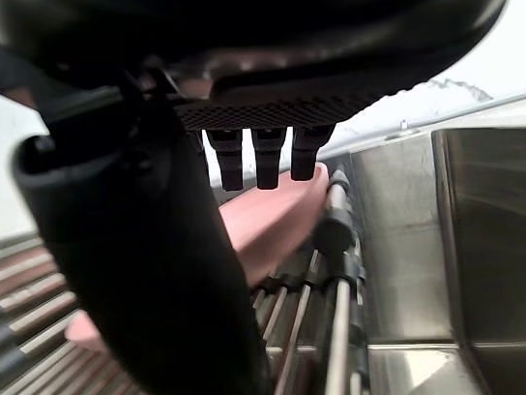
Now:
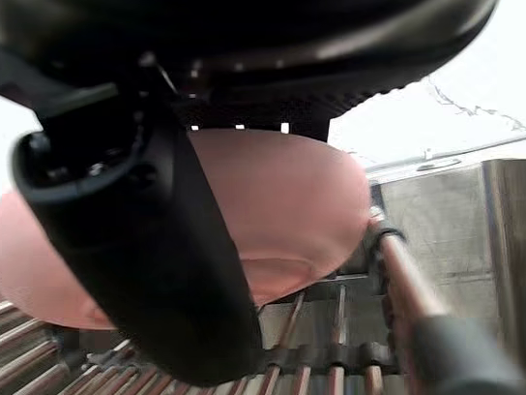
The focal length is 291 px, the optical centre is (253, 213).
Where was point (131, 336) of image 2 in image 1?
on the gripper
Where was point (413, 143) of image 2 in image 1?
[391, 115]
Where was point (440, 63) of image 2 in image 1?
on the gripper
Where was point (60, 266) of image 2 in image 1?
hidden
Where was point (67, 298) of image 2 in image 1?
hidden
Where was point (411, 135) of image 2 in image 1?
[389, 107]
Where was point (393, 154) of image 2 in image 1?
[373, 126]
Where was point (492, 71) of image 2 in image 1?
hidden
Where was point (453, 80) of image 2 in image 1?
hidden
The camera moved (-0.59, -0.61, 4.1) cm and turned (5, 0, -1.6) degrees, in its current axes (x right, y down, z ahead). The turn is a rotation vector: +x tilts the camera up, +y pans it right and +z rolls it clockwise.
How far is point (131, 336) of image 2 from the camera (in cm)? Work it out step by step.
Match in image 1: it moves with the camera, so can't triangulate
Depth by eye ≈ 6.7 cm
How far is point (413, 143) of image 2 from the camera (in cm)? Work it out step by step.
Match in image 1: (391, 115)
Lens distortion: small
Without the rotation = (391, 115) rotated by (-5, 0, 1.6) degrees = (390, 146)
Shift in x = 390 - 413 = -23 px
Pixels from centre = 390 - 253 = 137 px
Depth = (focal length × move right - pixels from centre × move ahead) / shift = (291 × (-0.59) - 137 × 4.1) / (-23) = (-171.69 - 561.7) / (-23) = -733.39 / (-23) = 31.9 cm
